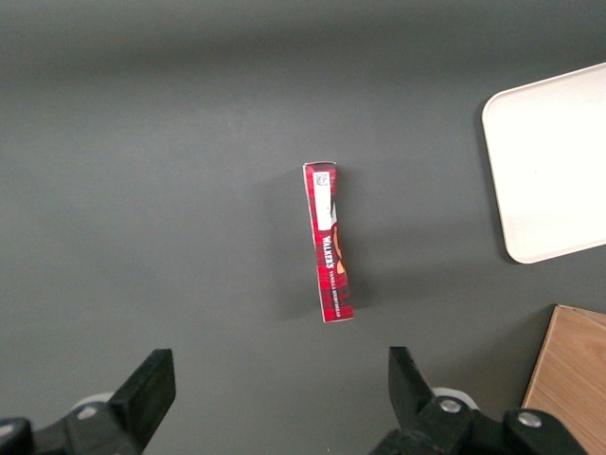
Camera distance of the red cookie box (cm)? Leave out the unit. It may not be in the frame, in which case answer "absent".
46.7
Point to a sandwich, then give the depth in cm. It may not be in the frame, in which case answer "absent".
absent
